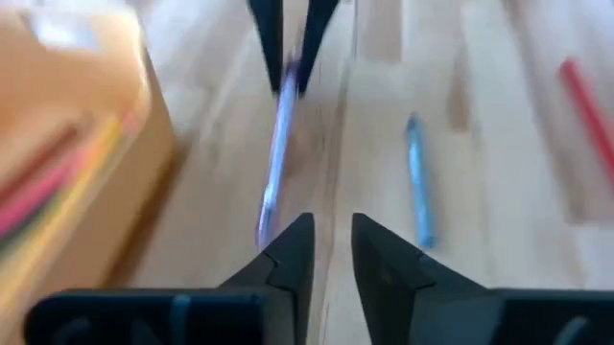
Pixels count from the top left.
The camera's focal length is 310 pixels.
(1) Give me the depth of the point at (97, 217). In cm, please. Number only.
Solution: 13.4
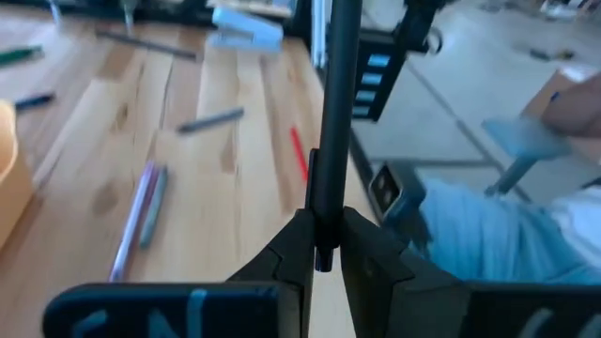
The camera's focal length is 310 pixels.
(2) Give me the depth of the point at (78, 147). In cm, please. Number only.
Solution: 30.3
